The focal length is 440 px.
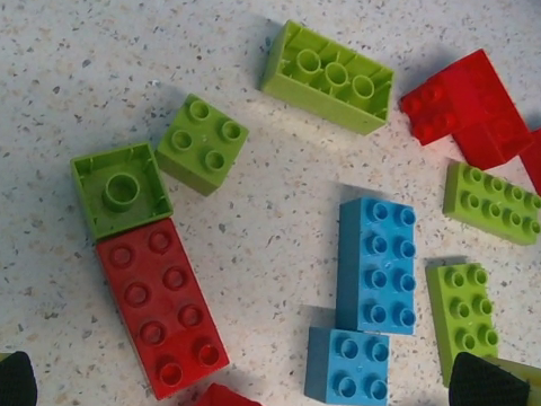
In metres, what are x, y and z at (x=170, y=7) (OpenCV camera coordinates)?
(-0.050, -0.097, 0.218)

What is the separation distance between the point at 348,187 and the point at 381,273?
52mm

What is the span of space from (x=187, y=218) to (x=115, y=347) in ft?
0.207

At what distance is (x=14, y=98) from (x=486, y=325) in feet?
0.848

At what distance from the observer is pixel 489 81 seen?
0.265 m

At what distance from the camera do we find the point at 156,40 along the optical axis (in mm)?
210

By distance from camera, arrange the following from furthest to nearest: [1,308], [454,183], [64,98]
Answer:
[454,183] → [64,98] → [1,308]

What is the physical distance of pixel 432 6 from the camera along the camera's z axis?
295 mm

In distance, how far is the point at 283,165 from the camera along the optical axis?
224 mm

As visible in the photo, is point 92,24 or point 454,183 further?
point 454,183

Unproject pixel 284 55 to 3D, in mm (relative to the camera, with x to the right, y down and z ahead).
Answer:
(7, -73, 222)

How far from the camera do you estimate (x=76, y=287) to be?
6.77 inches

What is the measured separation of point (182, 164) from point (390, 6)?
0.596 feet

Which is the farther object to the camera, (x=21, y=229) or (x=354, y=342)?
(x=354, y=342)

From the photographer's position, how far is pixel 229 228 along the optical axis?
8.07 inches

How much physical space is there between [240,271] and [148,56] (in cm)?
11.1

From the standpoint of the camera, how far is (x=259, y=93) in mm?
228

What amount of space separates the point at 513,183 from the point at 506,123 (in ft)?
0.148

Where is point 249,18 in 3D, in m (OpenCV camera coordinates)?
(-0.011, -0.098, 0.235)

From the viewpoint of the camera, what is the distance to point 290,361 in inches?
7.98

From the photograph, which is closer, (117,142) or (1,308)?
(1,308)

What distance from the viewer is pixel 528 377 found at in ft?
0.264

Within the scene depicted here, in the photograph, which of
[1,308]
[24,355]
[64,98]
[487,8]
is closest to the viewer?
[24,355]
